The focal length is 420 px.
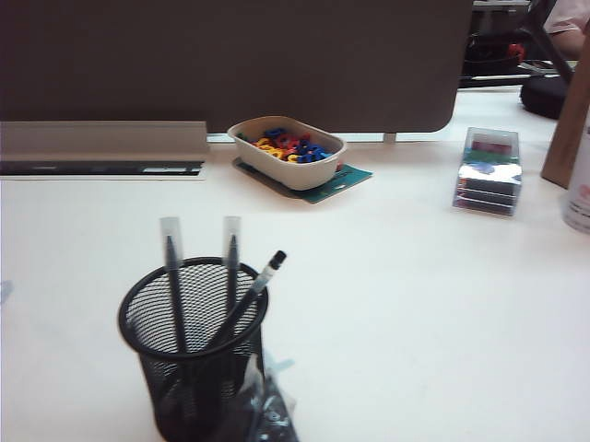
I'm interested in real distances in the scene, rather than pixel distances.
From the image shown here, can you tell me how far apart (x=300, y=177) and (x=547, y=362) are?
0.338 meters

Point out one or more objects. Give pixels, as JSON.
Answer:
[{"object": "pen container", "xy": [194, 345]}, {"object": "clear box", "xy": [489, 171]}]

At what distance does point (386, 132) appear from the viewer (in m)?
0.734

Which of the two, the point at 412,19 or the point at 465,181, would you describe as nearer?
the point at 465,181

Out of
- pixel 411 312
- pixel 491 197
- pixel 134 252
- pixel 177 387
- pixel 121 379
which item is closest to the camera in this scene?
pixel 177 387

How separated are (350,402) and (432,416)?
5.8 cm

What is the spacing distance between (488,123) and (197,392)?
0.792 metres

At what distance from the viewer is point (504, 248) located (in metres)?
0.474

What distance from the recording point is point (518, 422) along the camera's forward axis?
29.3 centimetres

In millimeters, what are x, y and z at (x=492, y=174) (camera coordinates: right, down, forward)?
(251, -59, 549)

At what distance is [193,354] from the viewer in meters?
0.225

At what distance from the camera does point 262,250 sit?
47.1cm

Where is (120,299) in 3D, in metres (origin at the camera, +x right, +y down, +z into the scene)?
(-0.173, 0.077, 0.404)

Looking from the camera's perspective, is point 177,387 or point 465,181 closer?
point 177,387

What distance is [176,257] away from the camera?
28.2 centimetres

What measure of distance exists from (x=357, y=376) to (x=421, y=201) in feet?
1.010

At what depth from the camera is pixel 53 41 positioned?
2.148 feet

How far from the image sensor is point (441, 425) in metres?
0.291
